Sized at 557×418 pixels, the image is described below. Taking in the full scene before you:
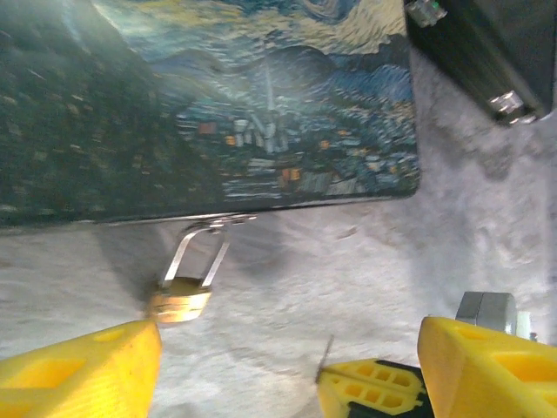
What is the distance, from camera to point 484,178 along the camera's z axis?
432 mm

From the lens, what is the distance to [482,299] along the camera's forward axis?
0.574 feet

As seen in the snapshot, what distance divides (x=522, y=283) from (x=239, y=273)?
18.03 inches

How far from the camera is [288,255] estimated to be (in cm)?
24.7

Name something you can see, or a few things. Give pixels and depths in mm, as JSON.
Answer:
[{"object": "Starry Night box", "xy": [262, 114], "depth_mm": 137}]

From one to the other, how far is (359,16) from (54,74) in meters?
0.144

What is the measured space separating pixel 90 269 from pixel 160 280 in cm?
3.6

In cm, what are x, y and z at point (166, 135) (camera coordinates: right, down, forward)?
(-3.9, -2.5, 11.5)

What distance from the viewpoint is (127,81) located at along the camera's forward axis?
0.354 feet

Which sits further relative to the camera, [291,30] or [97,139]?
[291,30]

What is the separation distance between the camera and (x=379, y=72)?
0.596ft

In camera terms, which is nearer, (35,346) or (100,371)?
(100,371)

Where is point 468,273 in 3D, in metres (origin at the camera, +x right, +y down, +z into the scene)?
(0.217, 0.075, 0.396)

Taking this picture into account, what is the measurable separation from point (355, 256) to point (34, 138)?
24.1 centimetres

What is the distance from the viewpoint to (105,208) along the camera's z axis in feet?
0.336

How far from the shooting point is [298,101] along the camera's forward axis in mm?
148

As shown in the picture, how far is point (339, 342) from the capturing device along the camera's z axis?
0.893ft
